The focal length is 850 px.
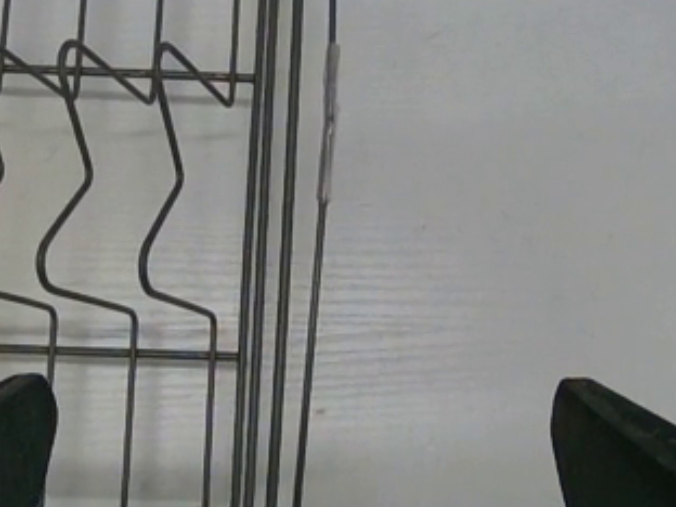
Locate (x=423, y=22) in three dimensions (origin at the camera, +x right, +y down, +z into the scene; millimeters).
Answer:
(36, -98, 365)

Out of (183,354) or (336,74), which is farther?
(336,74)

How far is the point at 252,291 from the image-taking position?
0.340 meters

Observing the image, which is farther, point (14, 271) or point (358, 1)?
point (358, 1)

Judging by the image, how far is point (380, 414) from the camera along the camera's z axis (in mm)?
334

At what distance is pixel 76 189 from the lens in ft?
1.124

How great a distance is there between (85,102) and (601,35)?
220mm

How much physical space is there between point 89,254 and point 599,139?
216 millimetres

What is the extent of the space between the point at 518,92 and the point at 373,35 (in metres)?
0.066

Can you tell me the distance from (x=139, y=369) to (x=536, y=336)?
0.159 metres

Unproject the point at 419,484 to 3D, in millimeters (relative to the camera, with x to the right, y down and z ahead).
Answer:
(32, 91, 330)

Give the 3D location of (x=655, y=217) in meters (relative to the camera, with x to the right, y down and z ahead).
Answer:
(0.133, -0.015, 0.355)

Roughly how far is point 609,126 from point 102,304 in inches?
8.76

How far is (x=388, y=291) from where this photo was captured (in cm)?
34.3

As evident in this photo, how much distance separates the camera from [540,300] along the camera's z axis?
0.346 m

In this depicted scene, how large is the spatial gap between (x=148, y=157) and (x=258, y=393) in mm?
106

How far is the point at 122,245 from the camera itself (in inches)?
13.37

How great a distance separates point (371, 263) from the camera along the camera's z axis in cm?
34.5

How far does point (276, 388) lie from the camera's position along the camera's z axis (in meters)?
0.331

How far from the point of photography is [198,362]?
1.094ft

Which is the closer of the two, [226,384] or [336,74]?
[226,384]
